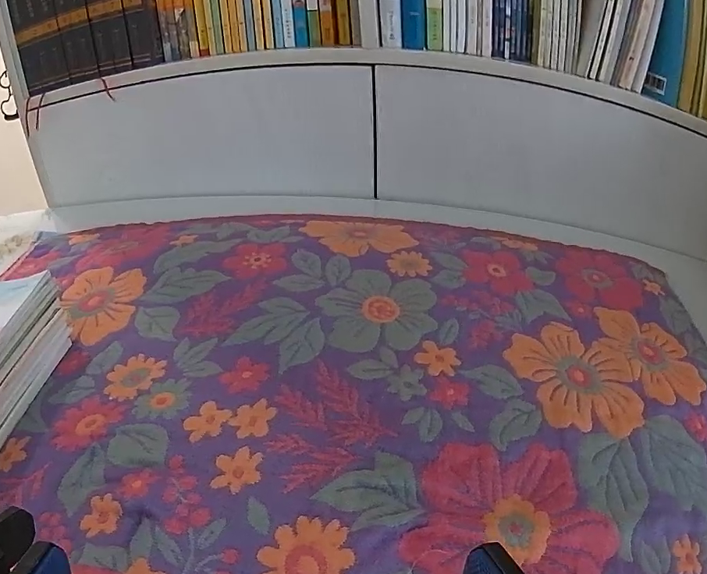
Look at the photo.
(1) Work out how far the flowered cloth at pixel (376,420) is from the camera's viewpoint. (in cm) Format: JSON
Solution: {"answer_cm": 28.5}
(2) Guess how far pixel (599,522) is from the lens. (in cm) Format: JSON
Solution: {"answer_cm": 22.4}
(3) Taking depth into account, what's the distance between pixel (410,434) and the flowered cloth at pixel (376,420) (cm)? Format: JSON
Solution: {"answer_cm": 2.3}
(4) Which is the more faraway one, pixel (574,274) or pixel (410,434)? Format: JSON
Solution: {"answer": "pixel (574,274)"}
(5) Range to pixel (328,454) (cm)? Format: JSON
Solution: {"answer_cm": 26.2}
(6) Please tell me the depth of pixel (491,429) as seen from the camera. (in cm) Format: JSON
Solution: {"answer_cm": 28.1}
